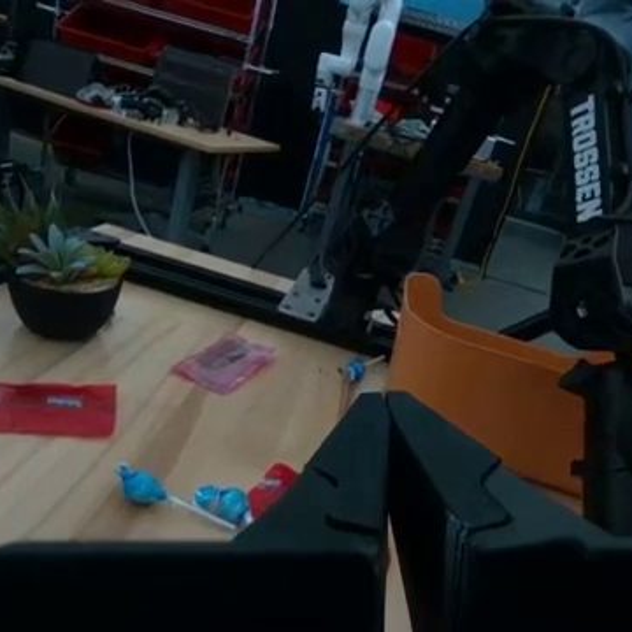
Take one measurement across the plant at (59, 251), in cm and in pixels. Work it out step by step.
Real span ≈ 4.5 cm
Edge pixels: (51, 283), (64, 234)
Span in pixels = √((64 − 51)² + (283 − 234)²) = 51 px
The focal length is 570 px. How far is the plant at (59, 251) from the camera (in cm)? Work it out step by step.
Depth = focal length × real span ÷ span in pixels = 570 × 4.5 ÷ 51 = 50.3 cm
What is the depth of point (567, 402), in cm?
47.2
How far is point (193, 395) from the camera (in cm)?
50.9
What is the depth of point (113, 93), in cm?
245.8
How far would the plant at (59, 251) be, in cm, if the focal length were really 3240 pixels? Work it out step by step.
Depth = focal length × real span ÷ span in pixels = 3240 × 4.5 ÷ 51 = 285.9 cm
